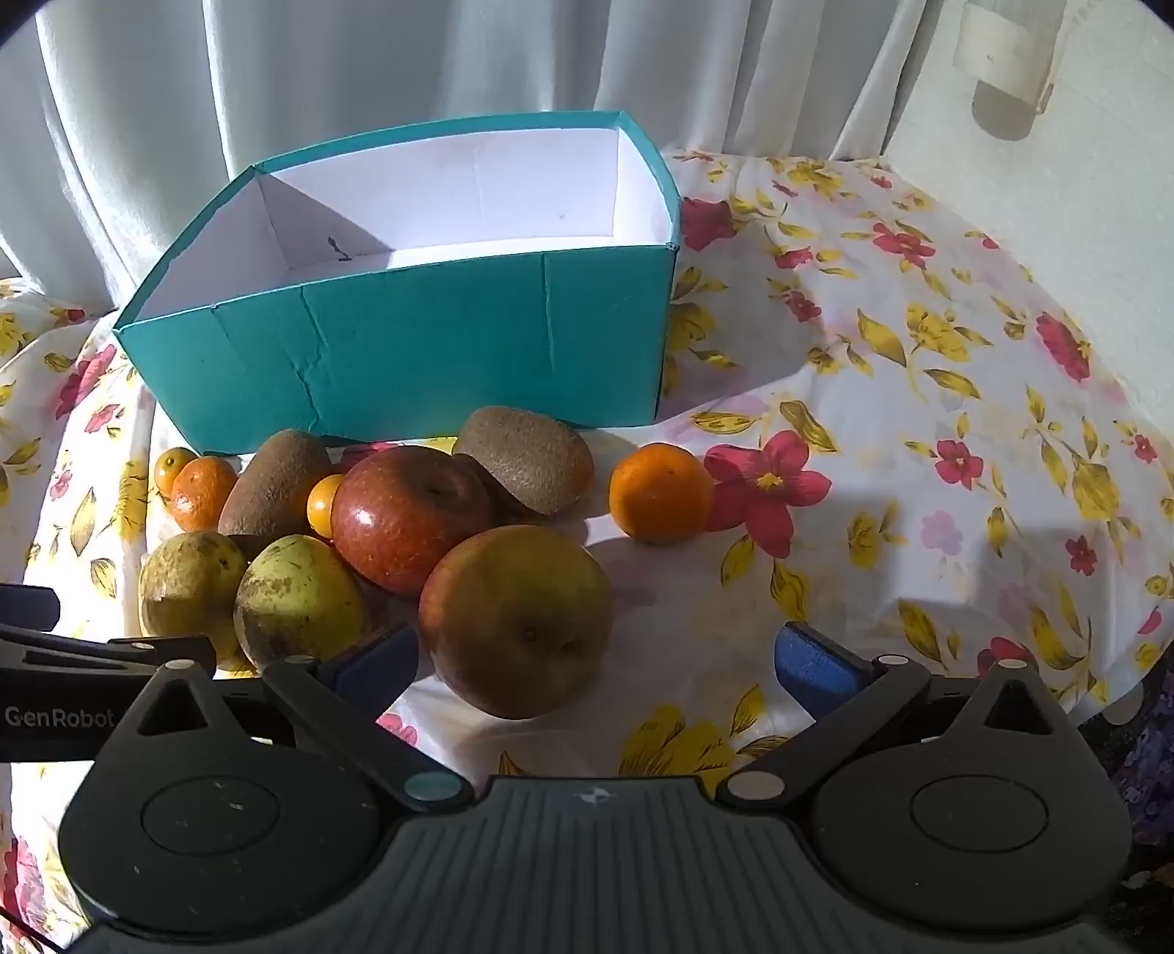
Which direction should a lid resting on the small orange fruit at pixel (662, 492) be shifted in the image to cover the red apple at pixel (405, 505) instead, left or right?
Left
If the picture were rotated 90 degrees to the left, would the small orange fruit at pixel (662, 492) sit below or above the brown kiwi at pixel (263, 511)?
Above
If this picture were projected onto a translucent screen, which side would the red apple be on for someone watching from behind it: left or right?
Right
